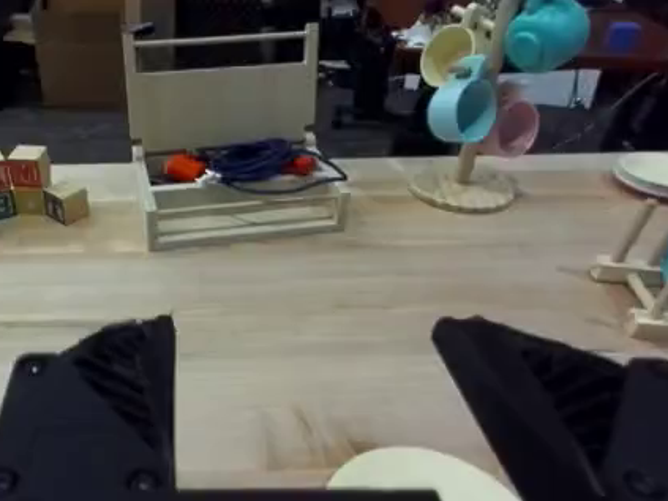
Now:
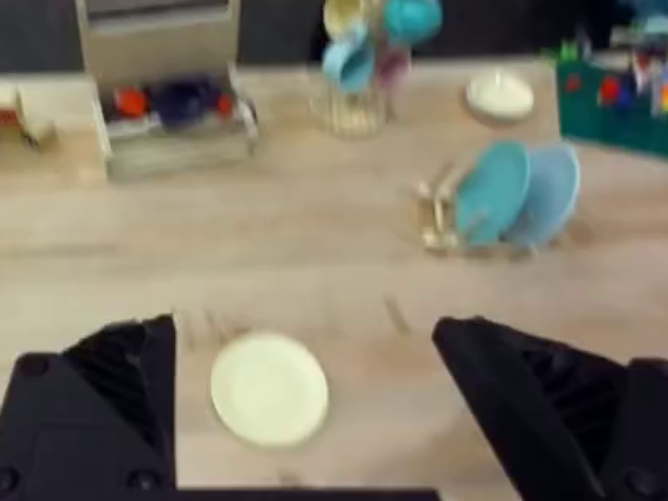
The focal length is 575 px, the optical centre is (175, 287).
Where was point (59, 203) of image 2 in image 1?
[81, 272]
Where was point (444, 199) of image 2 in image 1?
[643, 274]
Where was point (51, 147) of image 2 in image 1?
[80, 218]
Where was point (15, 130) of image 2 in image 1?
[37, 194]
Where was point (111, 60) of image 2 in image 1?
[159, 120]
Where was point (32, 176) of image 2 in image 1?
[51, 245]
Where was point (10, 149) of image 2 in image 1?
[29, 221]
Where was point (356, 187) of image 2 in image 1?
[496, 261]
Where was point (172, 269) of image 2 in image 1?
[237, 349]
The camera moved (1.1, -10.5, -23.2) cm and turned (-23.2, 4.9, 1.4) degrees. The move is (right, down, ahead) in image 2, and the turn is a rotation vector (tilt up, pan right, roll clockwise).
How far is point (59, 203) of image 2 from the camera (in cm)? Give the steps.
In image 1: (81, 272)
Lens distortion: small
Corrected for the turn = (81, 272) rotated by (23.2, -4.9, -1.4) degrees = (13, 23)
Parallax in y = 23 - 203 = -180 px
Pixels from centre = 23 - 287 = -264 px
Depth = (focal length * move down - pixels from centre * move ahead) / parallax = (575 * (-10.5) - (-264) * (-23.2)) / (-180) = (-6037.5 - 6124.8) / (-180) = -12162.3 / (-180) = 67.6 cm
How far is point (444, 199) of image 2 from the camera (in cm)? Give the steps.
In image 1: (643, 274)
Lens distortion: small
Corrected for the turn = (643, 274) rotated by (23.2, -4.9, -1.4) degrees = (603, 22)
Parallax in y = 22 - 199 = -177 px
Pixels from centre = 22 - 287 = -265 px
Depth = (focal length * move down - pixels from centre * move ahead) / parallax = (575 * (-10.5) - (-265) * (-23.2)) / (-177) = (-6037.5 - 6148) / (-177) = -12185.5 / (-177) = 68.8 cm
